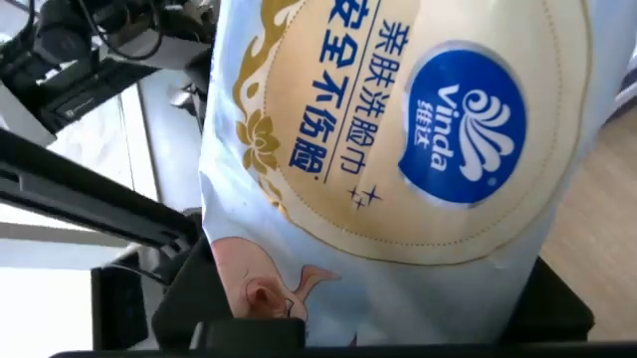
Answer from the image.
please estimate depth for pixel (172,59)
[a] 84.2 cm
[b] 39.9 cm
[b]
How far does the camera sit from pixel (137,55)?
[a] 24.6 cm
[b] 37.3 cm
[b]
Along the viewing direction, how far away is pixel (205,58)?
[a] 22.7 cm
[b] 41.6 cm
[b]
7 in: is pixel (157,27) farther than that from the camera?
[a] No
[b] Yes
[b]
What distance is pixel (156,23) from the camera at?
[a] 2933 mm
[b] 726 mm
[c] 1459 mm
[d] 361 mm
[d]
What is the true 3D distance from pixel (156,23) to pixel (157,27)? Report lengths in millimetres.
4 mm
